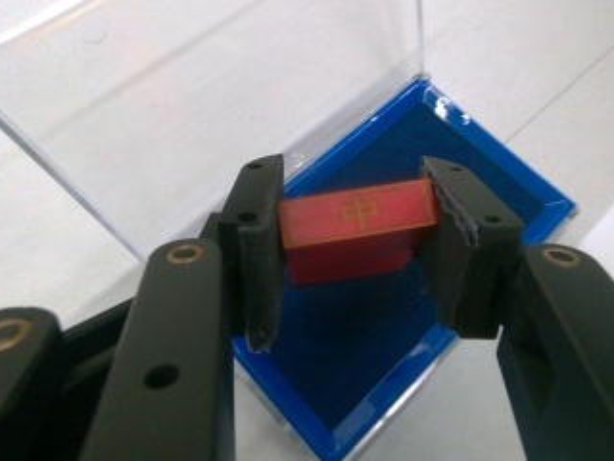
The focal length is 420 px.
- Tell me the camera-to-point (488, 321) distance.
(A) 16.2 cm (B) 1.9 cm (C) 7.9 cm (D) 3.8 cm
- C
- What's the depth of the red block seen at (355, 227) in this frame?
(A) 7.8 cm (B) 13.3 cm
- A
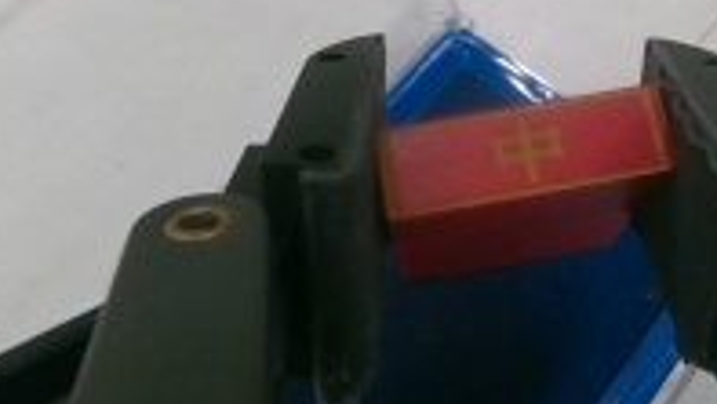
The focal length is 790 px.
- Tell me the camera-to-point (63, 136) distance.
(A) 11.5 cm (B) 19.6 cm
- B
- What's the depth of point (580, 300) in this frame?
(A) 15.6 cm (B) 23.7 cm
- A
